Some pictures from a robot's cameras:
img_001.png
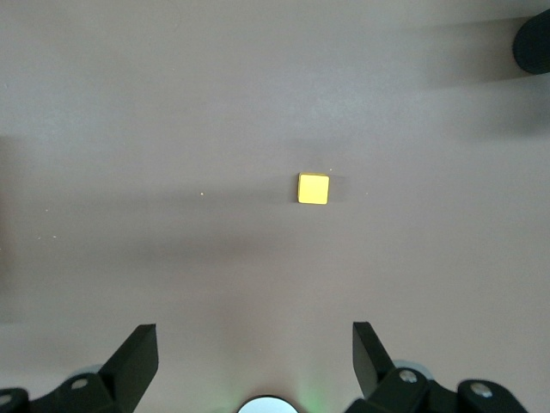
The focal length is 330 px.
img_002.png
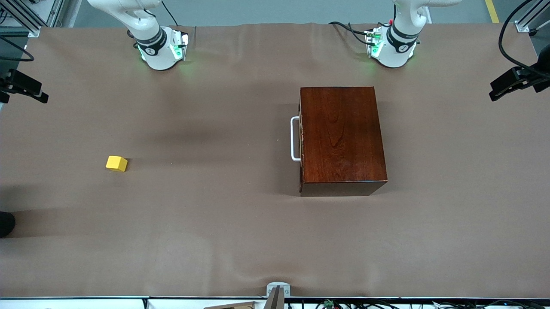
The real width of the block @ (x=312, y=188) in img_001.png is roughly 2.2in.
